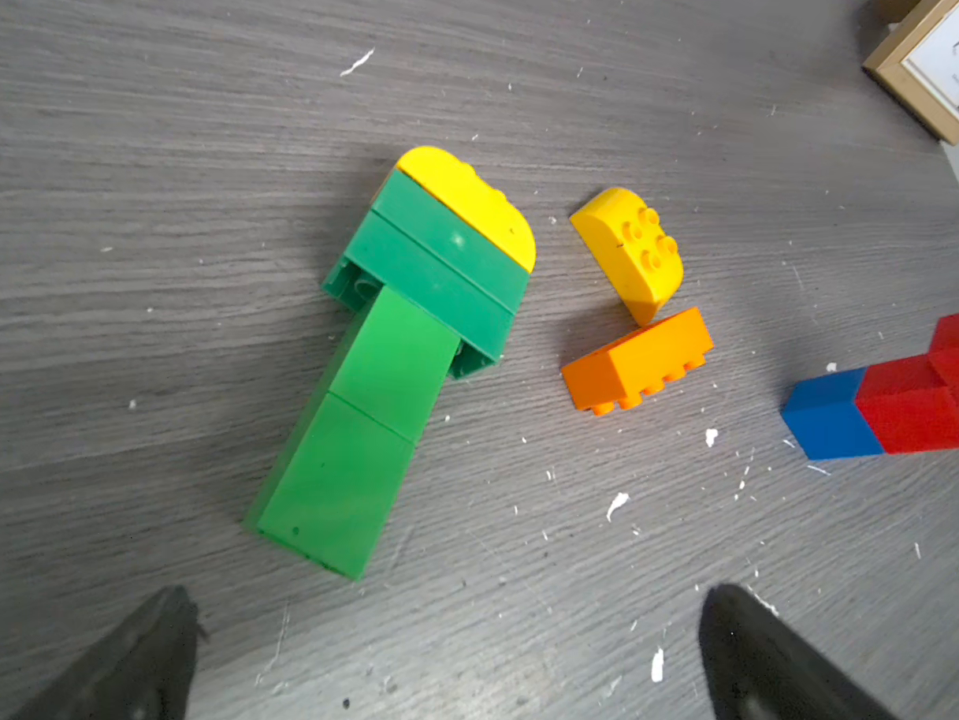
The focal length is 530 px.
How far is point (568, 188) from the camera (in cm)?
27.1
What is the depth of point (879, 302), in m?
0.39
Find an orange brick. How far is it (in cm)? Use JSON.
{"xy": [622, 372], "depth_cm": 20.7}
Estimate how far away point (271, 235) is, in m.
0.19
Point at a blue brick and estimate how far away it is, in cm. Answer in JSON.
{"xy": [822, 415], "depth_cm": 28.5}
